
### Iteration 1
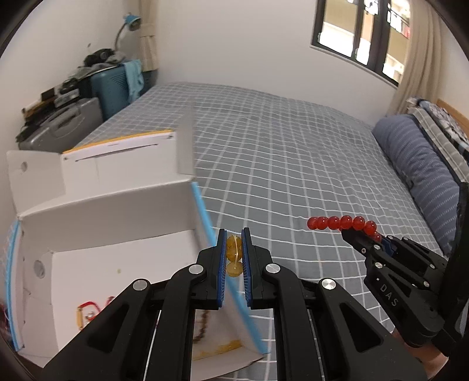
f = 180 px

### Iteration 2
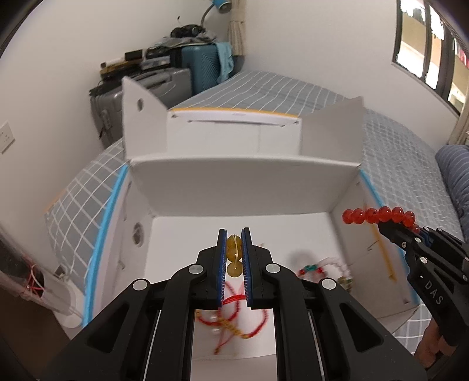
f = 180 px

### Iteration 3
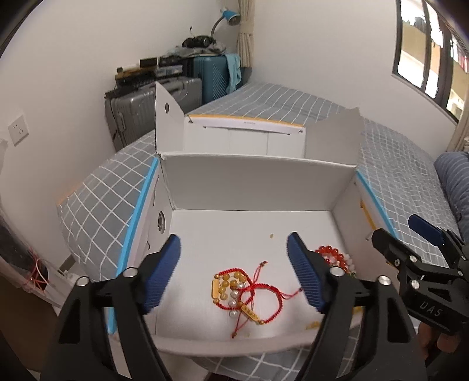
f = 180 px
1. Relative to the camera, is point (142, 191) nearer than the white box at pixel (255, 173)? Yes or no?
yes
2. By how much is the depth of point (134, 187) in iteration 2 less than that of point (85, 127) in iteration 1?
0.378m
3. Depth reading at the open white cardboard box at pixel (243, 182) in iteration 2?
roughly 0.238m
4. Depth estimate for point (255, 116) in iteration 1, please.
roughly 0.795m
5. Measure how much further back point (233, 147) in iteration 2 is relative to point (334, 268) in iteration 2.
roughly 0.187m
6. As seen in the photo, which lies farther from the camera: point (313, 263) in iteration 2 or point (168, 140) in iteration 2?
point (168, 140) in iteration 2
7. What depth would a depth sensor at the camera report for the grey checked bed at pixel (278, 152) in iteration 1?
roughly 0.593m
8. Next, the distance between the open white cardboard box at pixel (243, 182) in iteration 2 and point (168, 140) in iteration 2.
roughly 0.265m
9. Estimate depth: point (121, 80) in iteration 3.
roughly 0.560m
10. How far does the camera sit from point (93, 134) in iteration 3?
roughly 0.615m
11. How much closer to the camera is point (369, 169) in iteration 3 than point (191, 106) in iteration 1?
0.283m
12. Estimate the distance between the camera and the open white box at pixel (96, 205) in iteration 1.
roughly 0.200m
